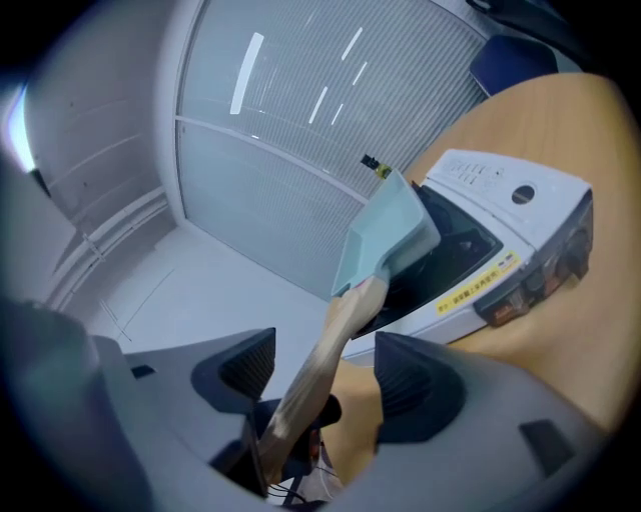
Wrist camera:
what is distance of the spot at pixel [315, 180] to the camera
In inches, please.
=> Around 31.0 inches
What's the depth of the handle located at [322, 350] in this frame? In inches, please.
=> Around 3.8 inches
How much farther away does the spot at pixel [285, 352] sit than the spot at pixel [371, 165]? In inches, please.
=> Around 28.3 inches
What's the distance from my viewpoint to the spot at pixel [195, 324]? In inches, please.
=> Around 41.0 inches
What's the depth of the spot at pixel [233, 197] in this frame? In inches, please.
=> Around 39.4 inches
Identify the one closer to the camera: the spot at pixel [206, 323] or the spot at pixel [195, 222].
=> The spot at pixel [206, 323]
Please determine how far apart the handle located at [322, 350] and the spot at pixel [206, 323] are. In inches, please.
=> Around 59.5 inches
